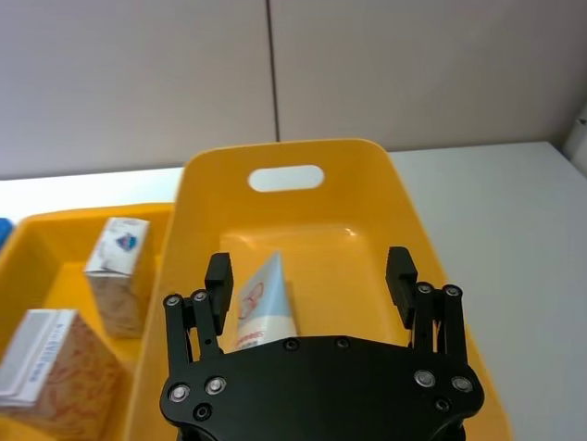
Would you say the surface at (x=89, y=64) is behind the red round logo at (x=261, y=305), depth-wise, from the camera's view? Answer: Yep.
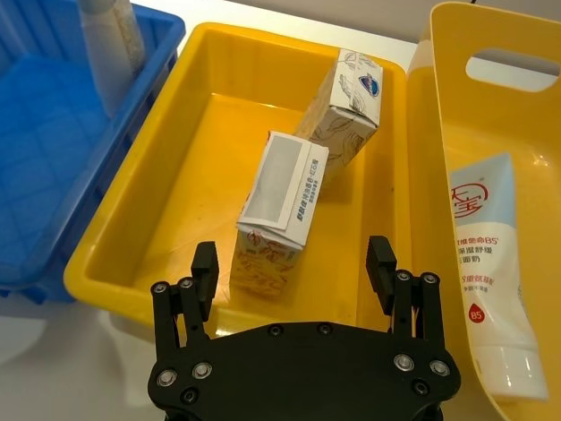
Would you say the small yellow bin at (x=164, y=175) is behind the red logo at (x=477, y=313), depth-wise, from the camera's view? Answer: Yep.
